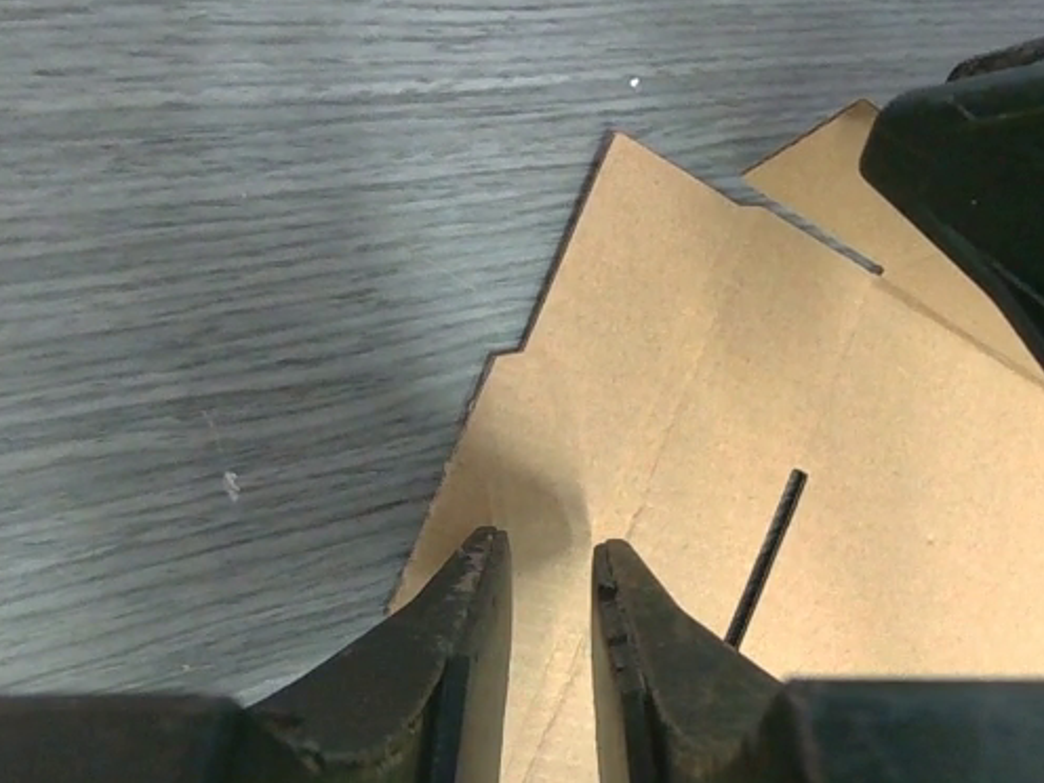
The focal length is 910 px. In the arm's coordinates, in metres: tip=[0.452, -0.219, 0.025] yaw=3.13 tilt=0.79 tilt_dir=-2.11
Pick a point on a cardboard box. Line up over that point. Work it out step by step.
Cardboard box: pixel (729, 363)
Going straight down, the gripper lands at: (526, 540)
Offset right in the picture ≈ 0.039 m
Offset up in the picture ≈ 0.028 m
Picture right, in the arm's axes = (cos(yaw), sin(yaw)) = (cos(3.13), sin(3.13)) = (-1.000, 0.012)
Picture up, in the arm's axes = (-sin(yaw), cos(yaw)) = (-0.012, -1.000)
Move = offset right × picture right + offset up × picture up = 0.039 × (-1.000, 0.012) + 0.028 × (-0.012, -1.000) = (-0.039, -0.028) m
New position = tip + move = (0.452, -0.219) + (-0.039, -0.028) = (0.413, -0.247) m
Distance to move = √((-0.039)² + (-0.028)²) = 0.048 m
Lined up already (within 0.02 m)? 0.048 ≥ 0.02, so no
